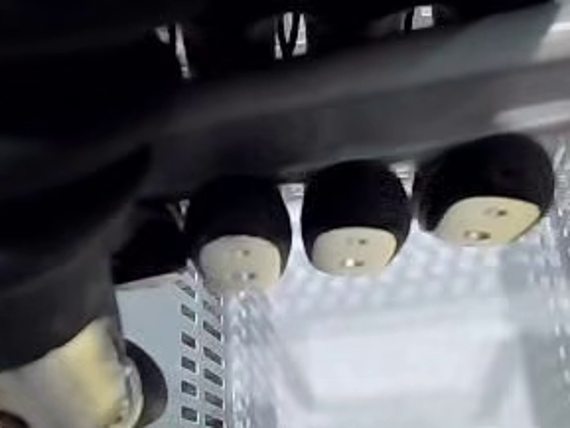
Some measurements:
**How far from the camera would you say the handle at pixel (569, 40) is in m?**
Close to 0.076 m.

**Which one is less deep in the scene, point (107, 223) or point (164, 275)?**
Point (107, 223) is closer.

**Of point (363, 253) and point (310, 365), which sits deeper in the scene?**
Point (310, 365), it's more distant.

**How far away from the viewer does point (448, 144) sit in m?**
It's 0.086 m away.

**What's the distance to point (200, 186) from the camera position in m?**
About 0.088 m.

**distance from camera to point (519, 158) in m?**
It's about 0.085 m away.

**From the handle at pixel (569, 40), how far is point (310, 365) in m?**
My estimate is 0.310 m.

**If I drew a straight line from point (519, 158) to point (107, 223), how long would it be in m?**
It comes to 0.056 m.

